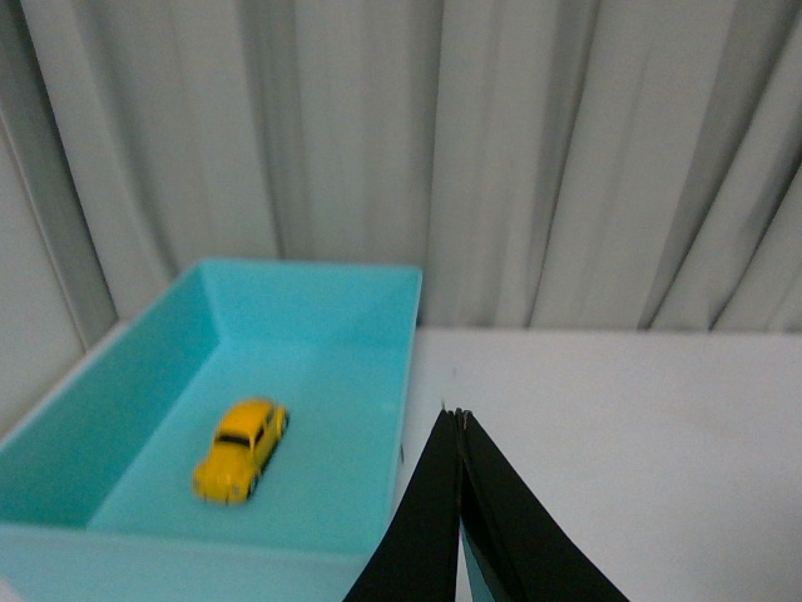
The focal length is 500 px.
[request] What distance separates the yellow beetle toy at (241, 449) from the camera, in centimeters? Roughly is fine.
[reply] Looking through the camera, the yellow beetle toy at (241, 449) is about 39 cm away.
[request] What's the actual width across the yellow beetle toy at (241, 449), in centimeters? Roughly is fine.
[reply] To fit around the yellow beetle toy at (241, 449), the fingers should spread 5 cm.
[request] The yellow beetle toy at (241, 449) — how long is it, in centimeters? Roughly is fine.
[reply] End to end, the yellow beetle toy at (241, 449) spans about 9 cm.
